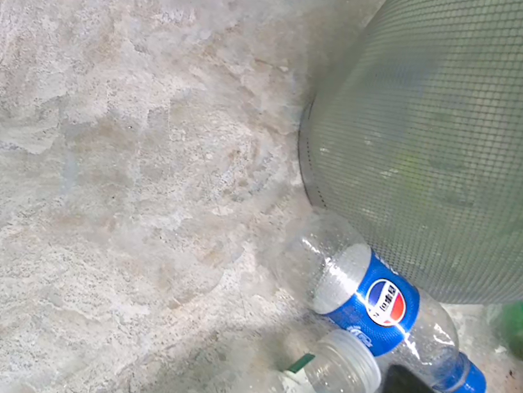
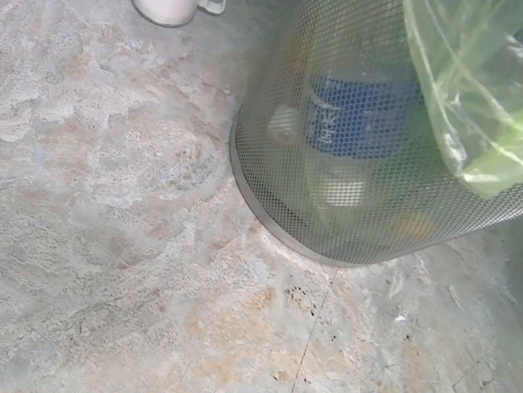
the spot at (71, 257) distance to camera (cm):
25.7
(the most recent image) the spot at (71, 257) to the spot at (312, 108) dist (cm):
21.1
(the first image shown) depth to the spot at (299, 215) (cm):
37.1
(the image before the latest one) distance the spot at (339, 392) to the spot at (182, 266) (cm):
12.3
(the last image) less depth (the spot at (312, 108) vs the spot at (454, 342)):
spot at (312, 108)
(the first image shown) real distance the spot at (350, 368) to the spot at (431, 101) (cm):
16.1
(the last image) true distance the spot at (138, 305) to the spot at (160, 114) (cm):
18.5
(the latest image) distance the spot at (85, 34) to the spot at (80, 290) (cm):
26.4
